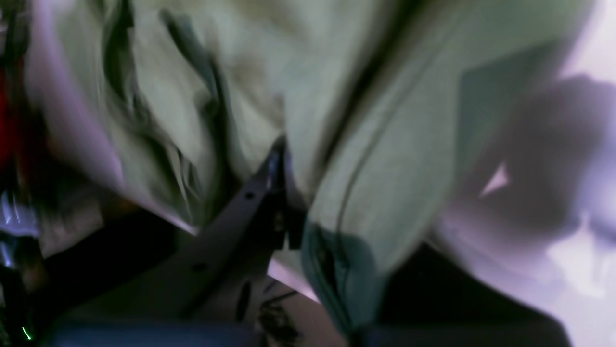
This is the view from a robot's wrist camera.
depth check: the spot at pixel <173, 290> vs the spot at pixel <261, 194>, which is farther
the spot at pixel <261, 194>
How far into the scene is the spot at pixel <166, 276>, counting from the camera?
2.1 inches
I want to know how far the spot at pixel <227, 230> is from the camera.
2.7 inches
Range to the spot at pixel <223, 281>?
2.1 inches
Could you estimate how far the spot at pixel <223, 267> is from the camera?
2.2 inches
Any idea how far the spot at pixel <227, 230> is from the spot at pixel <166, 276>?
0.7 inches
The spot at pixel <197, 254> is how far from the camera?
2.4 inches
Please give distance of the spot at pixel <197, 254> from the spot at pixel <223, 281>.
0.5 inches
